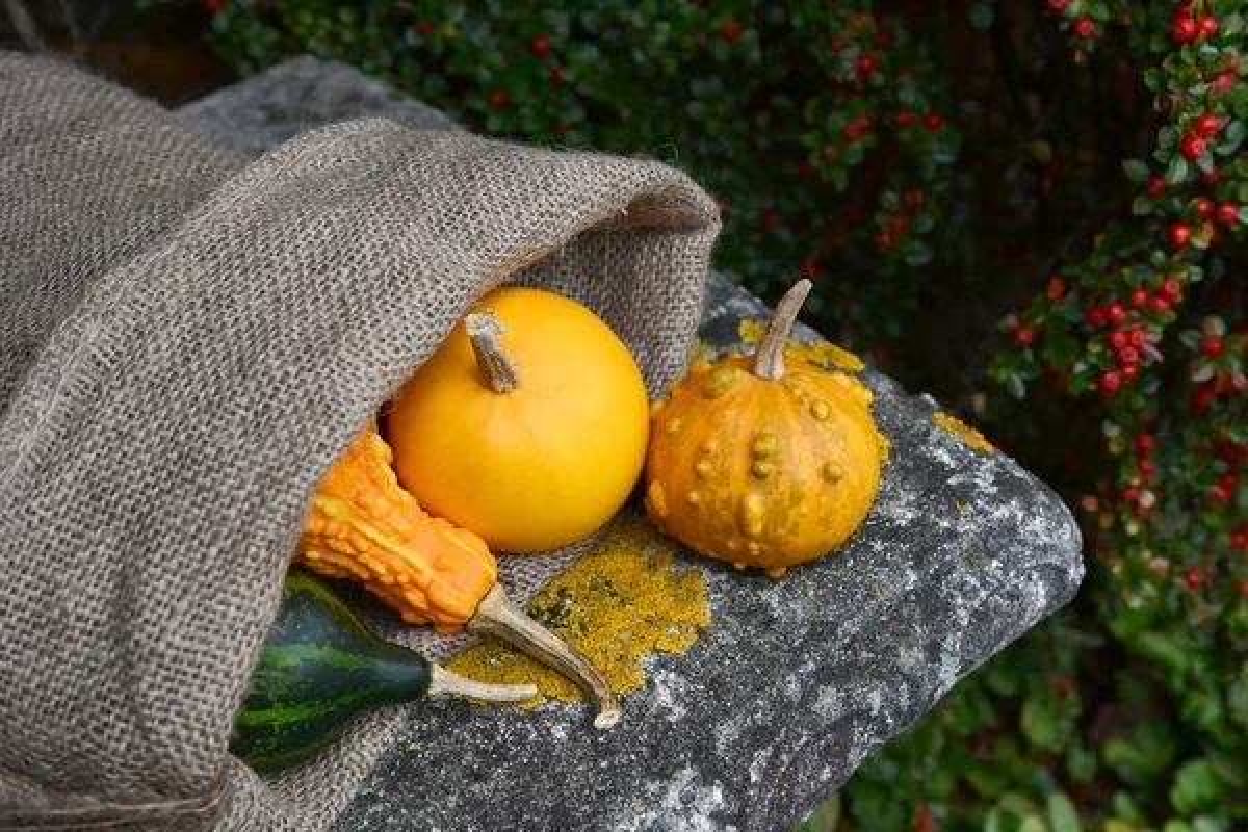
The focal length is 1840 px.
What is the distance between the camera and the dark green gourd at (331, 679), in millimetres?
Looks like 503 mm.
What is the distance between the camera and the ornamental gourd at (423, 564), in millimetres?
Looks like 520 mm.
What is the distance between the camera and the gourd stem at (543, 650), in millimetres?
Looks like 539 mm.
